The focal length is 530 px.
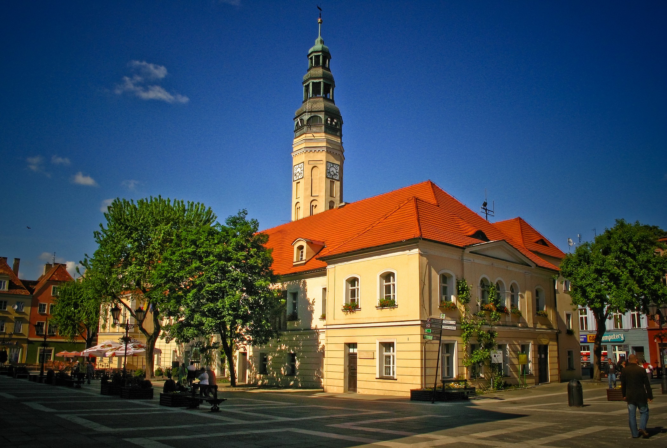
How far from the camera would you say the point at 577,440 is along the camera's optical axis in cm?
1180

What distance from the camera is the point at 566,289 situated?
126 feet

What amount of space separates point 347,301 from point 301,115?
32.7 metres

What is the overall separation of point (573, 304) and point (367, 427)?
22.0 m

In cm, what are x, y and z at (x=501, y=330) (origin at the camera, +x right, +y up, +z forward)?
(910, -579, 2895)

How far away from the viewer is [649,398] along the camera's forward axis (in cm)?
1218

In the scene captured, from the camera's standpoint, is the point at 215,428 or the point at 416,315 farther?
the point at 416,315

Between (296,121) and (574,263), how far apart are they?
34.7 m

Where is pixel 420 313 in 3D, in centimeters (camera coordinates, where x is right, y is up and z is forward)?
(403, -415, 2484)

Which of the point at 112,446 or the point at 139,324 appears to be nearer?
the point at 112,446

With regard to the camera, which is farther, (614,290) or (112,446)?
(614,290)

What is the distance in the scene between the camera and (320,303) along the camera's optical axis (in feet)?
106

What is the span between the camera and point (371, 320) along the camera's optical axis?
88.7 ft

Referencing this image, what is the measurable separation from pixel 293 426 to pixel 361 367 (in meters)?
13.6

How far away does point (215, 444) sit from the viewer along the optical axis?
10.9 m

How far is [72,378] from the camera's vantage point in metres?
29.2

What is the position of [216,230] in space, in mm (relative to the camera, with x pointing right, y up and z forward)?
(-6776, -358, 30781)

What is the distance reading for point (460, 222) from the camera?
30.5 meters

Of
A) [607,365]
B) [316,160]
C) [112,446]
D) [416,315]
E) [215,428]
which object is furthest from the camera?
[316,160]

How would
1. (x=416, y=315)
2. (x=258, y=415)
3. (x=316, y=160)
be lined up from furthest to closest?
(x=316, y=160) > (x=416, y=315) > (x=258, y=415)

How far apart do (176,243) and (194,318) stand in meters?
6.22

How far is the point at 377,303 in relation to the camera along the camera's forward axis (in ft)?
88.5

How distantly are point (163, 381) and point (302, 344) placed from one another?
14187 mm
